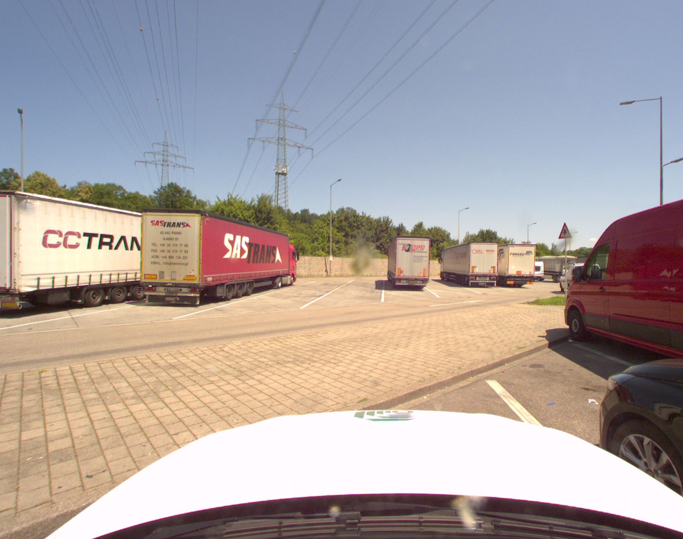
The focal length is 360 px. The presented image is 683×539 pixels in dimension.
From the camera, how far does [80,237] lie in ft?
49.1

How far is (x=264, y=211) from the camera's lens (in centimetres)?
4677

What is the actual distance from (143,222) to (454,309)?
15.0 meters

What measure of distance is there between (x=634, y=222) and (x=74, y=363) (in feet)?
30.1

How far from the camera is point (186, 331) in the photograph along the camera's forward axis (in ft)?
32.9

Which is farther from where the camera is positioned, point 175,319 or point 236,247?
point 236,247

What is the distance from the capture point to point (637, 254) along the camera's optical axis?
544 centimetres

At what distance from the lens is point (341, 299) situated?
2010 cm

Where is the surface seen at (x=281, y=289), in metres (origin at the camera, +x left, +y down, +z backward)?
(4.17, 1.41, -26.82)

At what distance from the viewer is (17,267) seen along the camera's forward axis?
41.7 feet

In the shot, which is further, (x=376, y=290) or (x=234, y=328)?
(x=376, y=290)

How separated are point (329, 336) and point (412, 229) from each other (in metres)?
65.1

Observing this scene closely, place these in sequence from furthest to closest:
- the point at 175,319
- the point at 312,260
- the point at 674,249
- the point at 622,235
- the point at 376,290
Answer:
1. the point at 312,260
2. the point at 376,290
3. the point at 175,319
4. the point at 622,235
5. the point at 674,249

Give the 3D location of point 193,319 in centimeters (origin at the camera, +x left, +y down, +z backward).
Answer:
(487, 167, -1275)

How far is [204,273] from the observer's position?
1614cm

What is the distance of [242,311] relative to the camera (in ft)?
49.3

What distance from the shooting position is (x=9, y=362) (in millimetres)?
6716

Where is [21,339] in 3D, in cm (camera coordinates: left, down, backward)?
(752, 165, -951)

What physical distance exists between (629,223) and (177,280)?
51.1 feet

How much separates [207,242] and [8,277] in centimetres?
613

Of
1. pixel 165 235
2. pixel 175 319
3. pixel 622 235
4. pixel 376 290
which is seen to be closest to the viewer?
pixel 622 235

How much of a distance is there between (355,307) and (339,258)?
3522cm

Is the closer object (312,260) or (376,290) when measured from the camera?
(376,290)
